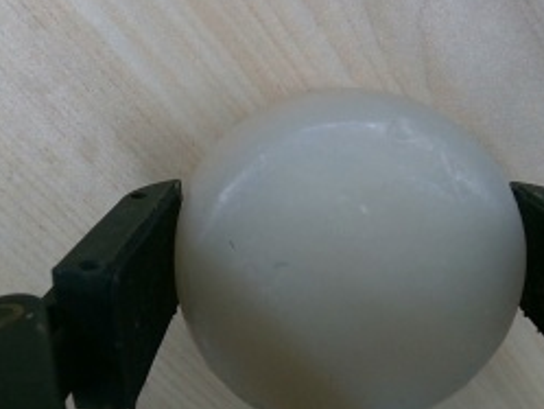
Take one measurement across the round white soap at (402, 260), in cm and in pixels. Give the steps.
True size ≈ 5.9 cm
Opposite edges: (178, 260), (523, 260)
Apparent size = 523 - 178 = 345 px
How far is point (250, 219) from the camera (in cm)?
7.5
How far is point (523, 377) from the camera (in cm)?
13.4
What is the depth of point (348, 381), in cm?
7.9
